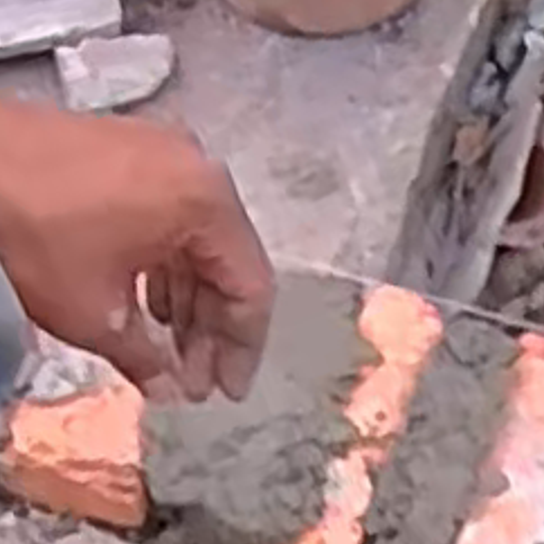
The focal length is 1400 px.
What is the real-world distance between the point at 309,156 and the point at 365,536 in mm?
262

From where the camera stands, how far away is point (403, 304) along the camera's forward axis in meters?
0.712

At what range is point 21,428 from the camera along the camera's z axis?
2.196 ft

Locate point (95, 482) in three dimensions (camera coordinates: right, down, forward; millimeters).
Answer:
(-83, 98, 659)

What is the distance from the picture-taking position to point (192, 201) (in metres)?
0.452

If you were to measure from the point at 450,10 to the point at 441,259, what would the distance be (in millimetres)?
158

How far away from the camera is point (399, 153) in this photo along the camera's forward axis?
2.719ft

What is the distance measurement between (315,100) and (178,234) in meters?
0.414

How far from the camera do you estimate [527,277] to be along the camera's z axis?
0.921 m

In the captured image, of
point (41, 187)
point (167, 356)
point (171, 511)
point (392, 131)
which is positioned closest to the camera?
point (41, 187)

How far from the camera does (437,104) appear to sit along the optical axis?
84.4 centimetres

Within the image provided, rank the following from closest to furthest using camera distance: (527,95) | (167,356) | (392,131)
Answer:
(167,356)
(392,131)
(527,95)

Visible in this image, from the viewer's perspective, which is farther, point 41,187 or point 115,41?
point 115,41

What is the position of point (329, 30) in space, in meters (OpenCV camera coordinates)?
(0.036, -0.153, 0.882)

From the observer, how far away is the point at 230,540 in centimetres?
65.3

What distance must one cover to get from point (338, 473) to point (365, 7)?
329mm

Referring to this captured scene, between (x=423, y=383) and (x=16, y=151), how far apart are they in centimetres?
30.5

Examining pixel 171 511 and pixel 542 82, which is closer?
pixel 171 511

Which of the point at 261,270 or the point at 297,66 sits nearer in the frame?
the point at 261,270

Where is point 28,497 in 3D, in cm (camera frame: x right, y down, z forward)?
(-11.7, 10.9, 67.6)

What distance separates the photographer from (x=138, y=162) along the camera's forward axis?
0.448 meters

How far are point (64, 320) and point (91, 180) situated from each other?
0.152 ft

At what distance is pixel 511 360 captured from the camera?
690 mm
